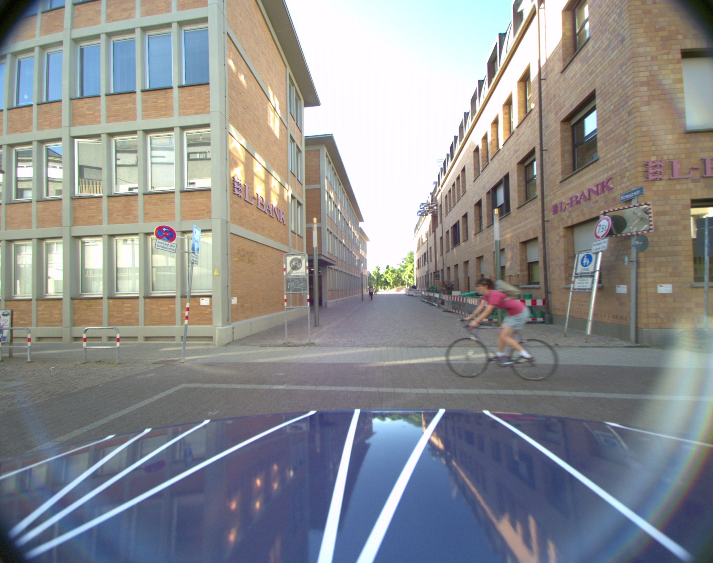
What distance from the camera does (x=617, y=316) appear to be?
678 centimetres

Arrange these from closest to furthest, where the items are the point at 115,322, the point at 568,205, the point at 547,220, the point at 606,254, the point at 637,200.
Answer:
the point at 637,200
the point at 606,254
the point at 115,322
the point at 568,205
the point at 547,220

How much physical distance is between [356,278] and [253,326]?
3020cm

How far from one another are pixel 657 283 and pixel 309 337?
9582 mm

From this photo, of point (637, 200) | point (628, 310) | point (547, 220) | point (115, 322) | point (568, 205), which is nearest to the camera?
point (637, 200)

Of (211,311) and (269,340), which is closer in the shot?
(211,311)

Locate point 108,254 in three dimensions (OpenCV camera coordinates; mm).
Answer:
(-7892, -940, 7915)

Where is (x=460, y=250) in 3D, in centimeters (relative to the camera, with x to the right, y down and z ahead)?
(882, -292, 2152)

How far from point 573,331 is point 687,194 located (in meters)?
4.56

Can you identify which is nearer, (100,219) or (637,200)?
(637,200)

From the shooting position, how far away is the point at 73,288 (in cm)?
802

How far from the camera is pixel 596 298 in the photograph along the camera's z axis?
6.41 meters

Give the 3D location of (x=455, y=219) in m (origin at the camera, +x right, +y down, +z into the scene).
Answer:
(8.93, -5.88, 22.84)

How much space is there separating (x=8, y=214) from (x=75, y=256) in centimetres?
285

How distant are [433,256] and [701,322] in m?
29.5

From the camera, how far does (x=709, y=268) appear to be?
642cm

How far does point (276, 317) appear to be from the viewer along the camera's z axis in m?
10.7

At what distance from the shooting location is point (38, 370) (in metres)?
5.82

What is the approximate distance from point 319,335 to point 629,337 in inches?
348

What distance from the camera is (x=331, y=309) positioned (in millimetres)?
19270

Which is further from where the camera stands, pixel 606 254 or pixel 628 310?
pixel 606 254

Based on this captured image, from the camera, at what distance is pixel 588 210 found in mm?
7721

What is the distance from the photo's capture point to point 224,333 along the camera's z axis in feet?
24.0
